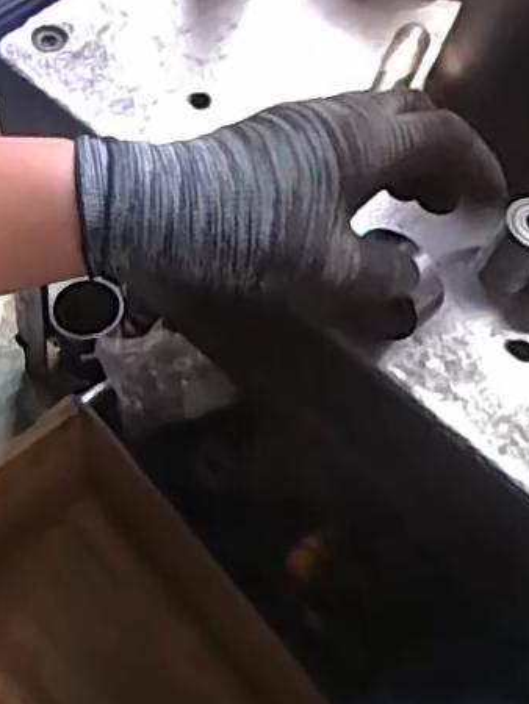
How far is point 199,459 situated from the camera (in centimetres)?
76.4

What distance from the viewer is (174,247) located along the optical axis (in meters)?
0.354

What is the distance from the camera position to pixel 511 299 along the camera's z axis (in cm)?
49.5

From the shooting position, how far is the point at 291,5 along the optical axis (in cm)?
55.9

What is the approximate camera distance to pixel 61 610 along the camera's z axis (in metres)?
0.786

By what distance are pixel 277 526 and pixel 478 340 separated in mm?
332

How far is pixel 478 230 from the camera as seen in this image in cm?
50.8

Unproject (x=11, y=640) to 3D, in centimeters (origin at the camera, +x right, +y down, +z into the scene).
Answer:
(-21.9, 25.0, 76.5)

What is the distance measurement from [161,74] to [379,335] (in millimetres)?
205

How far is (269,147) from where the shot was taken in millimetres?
362

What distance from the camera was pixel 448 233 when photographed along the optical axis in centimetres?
50.2

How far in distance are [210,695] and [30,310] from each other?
361mm

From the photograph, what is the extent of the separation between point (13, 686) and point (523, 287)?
0.534 meters

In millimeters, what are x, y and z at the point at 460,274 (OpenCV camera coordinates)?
(103, -43, 502)

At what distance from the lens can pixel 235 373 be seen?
1.870 feet

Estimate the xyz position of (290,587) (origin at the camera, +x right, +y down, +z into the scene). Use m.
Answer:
(0.019, 0.207, 0.820)
